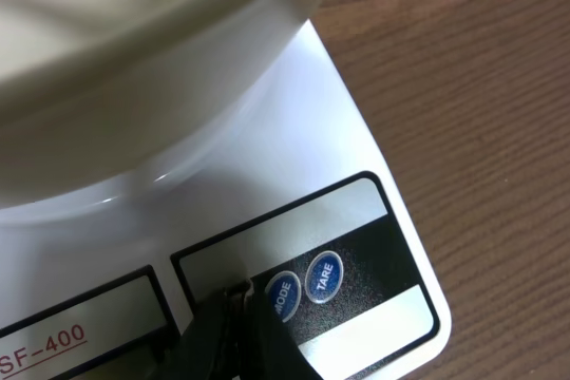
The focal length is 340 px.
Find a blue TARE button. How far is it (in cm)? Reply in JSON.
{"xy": [325, 269], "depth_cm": 10.4}
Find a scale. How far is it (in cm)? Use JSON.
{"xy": [285, 217], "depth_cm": 10.4}
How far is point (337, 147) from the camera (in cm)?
10.9
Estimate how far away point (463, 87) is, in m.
0.140
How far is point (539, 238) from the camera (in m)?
0.129
